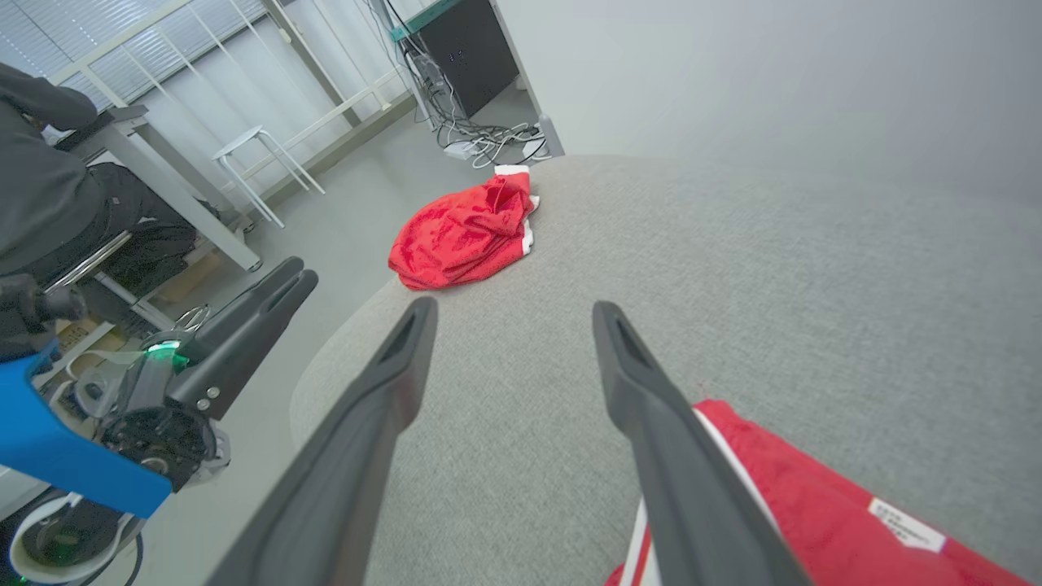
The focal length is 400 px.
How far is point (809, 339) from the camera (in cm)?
23.2
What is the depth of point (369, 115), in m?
2.768
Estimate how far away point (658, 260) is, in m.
0.329
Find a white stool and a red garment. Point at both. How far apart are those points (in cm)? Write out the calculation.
White stool: at (255, 133), depth ~ 247.2 cm
Red garment: at (465, 237), depth ~ 41.0 cm
Offset across the image ~ 186.5 cm
Depth offset = 247.2 - 41.0 = 206.2 cm
Straight-line distance = sqrt(offset across the image**2 + depth offset**2) = sqrt(186.5**2 + 206.2**2) = 278.0 cm
